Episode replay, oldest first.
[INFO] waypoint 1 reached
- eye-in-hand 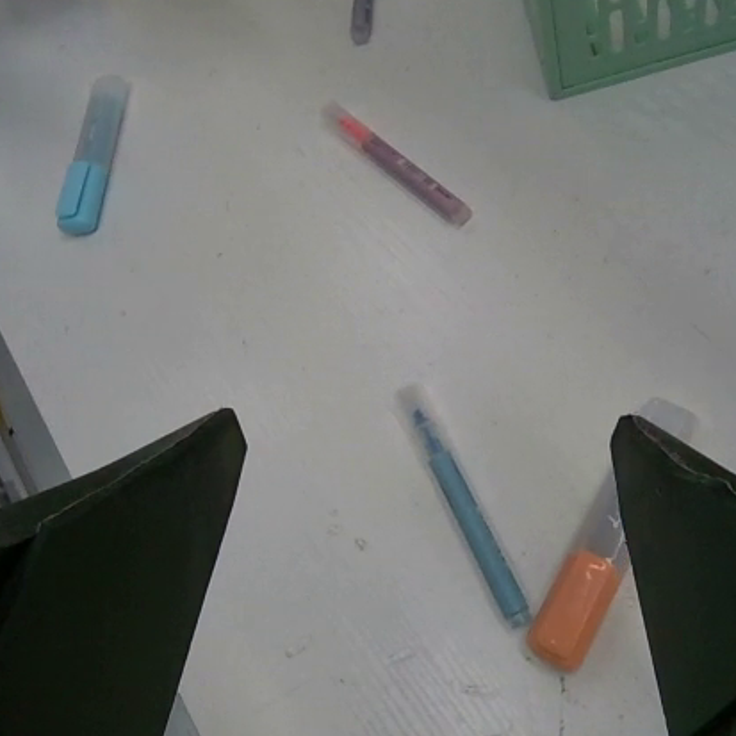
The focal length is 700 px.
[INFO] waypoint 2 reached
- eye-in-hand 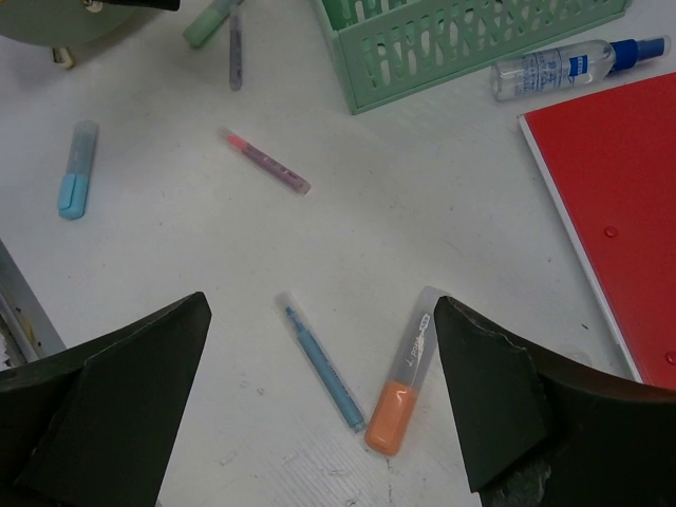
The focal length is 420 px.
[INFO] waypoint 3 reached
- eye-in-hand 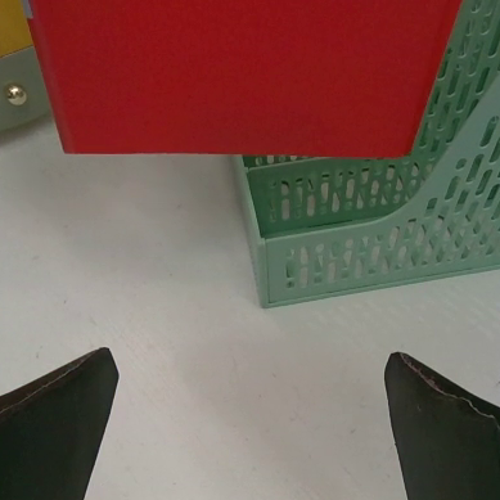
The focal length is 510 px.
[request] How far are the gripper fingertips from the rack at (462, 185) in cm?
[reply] Around 28.0 cm
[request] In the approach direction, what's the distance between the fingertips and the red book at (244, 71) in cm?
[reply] Around 20.4 cm
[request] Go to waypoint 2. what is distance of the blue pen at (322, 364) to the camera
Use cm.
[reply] Around 30.2 cm
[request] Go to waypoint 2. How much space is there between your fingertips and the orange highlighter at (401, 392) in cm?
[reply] Around 15.5 cm
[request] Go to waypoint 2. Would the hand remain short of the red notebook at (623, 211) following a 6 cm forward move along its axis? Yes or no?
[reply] Yes
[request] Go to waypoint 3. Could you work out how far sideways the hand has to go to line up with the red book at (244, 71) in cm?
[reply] Left: 1.0 cm
